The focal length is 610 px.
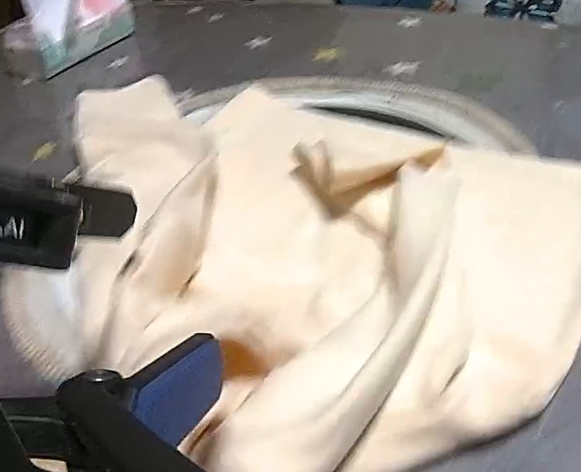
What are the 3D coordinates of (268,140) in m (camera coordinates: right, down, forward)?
(-0.015, -0.062, 0.395)

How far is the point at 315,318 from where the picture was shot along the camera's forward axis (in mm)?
264

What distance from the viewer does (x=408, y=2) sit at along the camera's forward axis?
59.93 inches

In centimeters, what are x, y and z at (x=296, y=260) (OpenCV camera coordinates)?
(0.3, 1.2, 29.8)

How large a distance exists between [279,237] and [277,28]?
33.1cm

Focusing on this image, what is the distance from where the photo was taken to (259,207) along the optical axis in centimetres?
33.9

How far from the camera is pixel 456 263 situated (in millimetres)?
271

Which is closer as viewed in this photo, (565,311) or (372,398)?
(372,398)

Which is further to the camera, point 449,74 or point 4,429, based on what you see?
point 449,74

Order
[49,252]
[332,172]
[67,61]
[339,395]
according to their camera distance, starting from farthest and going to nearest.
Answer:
1. [67,61]
2. [332,172]
3. [339,395]
4. [49,252]

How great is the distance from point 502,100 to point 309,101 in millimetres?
141

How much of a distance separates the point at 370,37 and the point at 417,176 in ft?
0.950

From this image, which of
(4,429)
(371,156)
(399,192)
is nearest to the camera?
(4,429)

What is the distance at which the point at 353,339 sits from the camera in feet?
0.692

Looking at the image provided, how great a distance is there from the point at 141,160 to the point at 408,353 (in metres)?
0.245

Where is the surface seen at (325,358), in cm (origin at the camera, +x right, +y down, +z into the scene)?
(1.1, 4.1, 19.8)

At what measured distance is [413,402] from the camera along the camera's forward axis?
0.199 metres

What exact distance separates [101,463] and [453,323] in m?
0.178

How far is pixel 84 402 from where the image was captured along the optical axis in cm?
8.7

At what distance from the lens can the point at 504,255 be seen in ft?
0.892

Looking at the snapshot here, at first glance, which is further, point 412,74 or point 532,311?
point 412,74

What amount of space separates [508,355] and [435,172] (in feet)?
0.350

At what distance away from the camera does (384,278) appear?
258 mm
